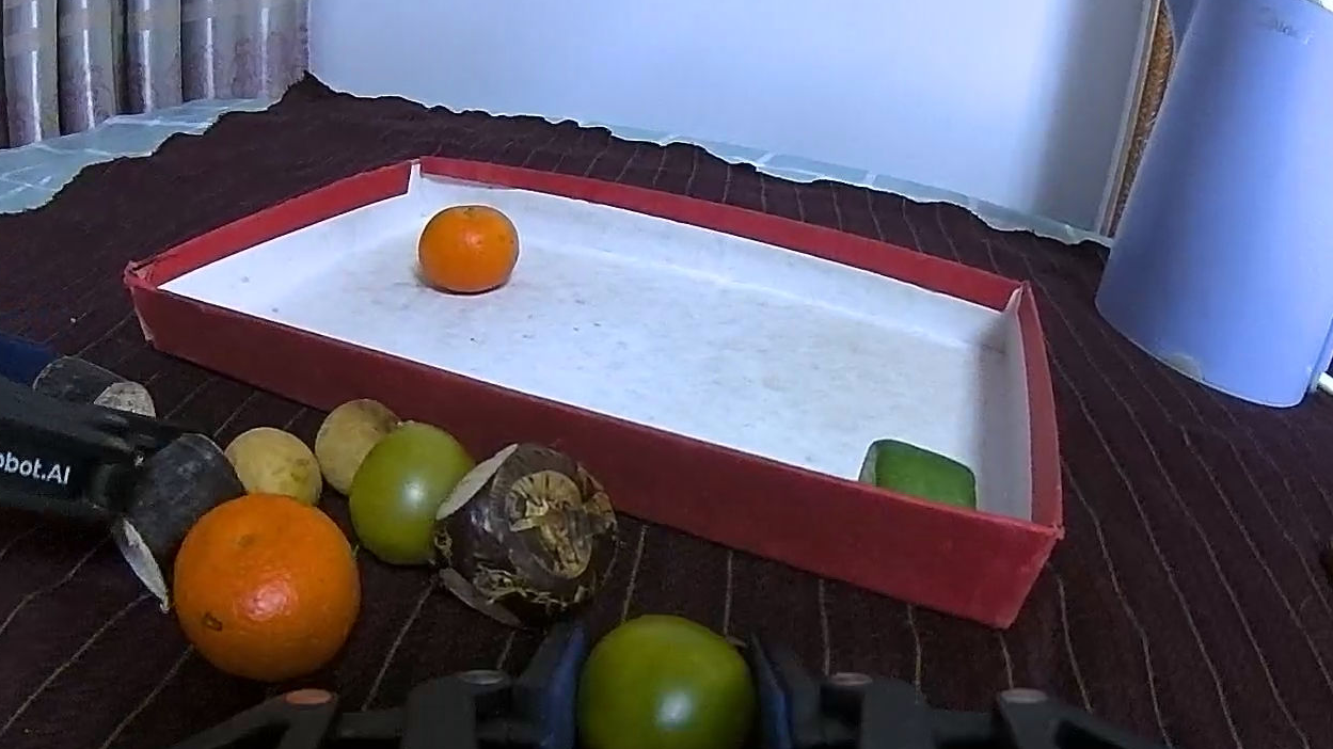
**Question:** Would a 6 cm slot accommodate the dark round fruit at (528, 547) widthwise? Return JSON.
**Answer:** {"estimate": true}

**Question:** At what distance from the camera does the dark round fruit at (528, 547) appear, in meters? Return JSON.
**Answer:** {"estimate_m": 0.161}

